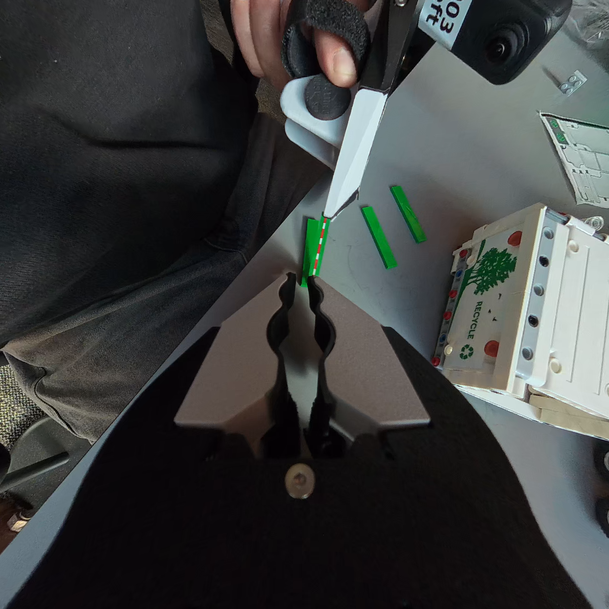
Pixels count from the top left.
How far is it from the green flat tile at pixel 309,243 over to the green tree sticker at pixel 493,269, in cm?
11.1 cm
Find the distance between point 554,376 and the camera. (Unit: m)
0.116 m
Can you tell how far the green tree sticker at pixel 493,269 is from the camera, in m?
0.151 m
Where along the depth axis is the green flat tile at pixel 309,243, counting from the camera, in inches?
6.5 in
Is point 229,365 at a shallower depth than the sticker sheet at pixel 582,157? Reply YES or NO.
YES
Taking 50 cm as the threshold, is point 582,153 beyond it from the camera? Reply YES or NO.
NO
